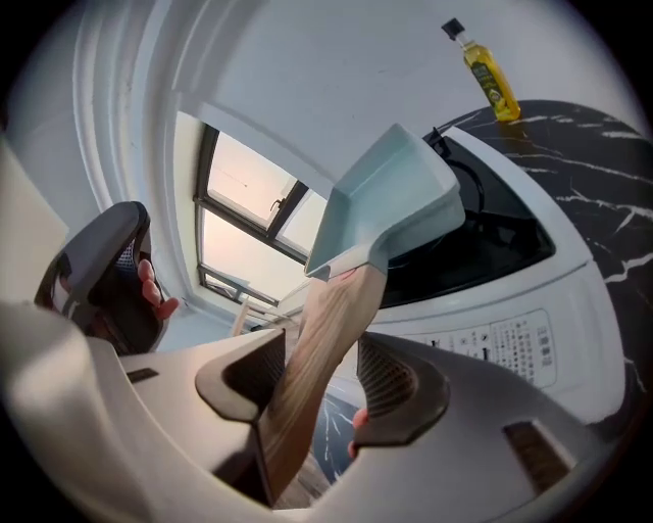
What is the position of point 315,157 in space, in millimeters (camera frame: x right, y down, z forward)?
(-50, -522, 717)

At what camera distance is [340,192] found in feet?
0.88

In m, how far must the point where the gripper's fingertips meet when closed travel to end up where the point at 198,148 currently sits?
1.57

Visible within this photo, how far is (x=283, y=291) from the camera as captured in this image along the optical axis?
269.0 centimetres

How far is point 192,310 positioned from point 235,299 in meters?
1.22

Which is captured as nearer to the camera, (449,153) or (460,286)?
(460,286)

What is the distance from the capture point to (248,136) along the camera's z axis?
0.63 m

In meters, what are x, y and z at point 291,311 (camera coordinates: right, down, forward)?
(-0.562, 0.862, 2.435)

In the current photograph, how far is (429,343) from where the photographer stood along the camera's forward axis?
87 mm

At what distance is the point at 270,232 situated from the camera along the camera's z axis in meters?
1.56

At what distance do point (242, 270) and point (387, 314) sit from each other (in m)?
2.61

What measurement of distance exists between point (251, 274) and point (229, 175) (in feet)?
5.42

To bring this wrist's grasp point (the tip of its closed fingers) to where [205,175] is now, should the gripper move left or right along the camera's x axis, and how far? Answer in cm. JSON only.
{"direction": "left", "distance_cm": 105.2}

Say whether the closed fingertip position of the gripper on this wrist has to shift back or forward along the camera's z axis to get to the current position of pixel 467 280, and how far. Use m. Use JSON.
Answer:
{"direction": "back", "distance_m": 0.020}

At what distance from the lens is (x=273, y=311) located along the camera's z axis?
3109 millimetres

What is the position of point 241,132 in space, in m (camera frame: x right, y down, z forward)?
(-0.436, -0.655, 0.609)

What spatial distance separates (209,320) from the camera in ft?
10.68

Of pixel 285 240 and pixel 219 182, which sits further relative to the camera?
pixel 285 240

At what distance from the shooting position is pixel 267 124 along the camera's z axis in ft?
1.96

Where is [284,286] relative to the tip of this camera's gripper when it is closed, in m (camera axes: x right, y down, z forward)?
(-0.688, 0.416, 2.419)

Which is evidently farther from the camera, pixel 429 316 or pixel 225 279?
pixel 225 279

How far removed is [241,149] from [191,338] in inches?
159.14

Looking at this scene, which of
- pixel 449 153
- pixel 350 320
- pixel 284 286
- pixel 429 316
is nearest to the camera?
pixel 350 320

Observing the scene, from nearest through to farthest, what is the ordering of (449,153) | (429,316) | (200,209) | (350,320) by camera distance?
(350,320) < (429,316) < (449,153) < (200,209)

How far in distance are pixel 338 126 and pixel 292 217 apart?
3.071ft

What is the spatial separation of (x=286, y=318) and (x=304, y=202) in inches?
79.24

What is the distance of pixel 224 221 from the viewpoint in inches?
60.43
